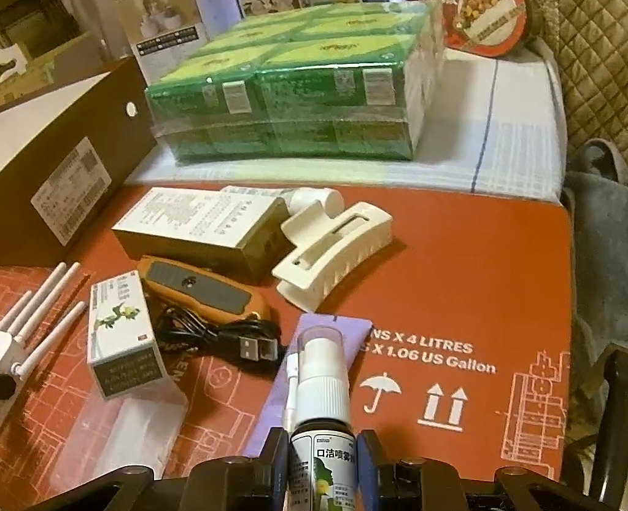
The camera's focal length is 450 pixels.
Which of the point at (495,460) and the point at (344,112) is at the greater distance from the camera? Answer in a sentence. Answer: I'd go with the point at (344,112).
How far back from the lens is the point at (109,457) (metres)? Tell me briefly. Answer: Maybe 0.240 meters.
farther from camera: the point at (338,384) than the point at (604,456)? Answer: no
